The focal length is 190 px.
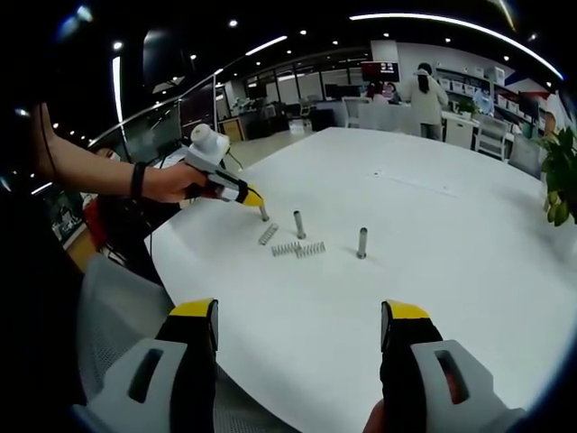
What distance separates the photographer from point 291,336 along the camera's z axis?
215 mm

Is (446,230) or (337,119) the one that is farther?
(337,119)

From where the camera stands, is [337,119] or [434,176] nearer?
[434,176]

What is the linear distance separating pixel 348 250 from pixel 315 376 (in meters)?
0.210

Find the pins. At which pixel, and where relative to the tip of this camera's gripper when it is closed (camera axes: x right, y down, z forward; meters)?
(298, 225), offset (0.001, -0.054, 0.217)

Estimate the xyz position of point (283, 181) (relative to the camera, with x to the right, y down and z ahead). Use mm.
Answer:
(-37, -118, 571)

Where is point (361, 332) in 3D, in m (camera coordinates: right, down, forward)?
(0.082, 0.141, 0.202)

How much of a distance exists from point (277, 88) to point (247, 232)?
6.162m

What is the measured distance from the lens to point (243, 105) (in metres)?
4.609

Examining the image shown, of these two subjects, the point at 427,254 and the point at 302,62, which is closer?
the point at 427,254

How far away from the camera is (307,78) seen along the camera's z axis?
4551 millimetres

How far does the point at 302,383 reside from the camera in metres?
0.161

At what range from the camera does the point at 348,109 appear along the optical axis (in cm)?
202.2

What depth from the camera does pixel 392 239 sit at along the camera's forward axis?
31.5 centimetres

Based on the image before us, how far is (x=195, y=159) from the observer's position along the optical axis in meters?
0.282

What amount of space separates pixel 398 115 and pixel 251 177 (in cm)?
110.9

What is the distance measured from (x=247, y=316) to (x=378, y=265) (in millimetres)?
215

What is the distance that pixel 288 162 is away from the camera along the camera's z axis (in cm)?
69.8
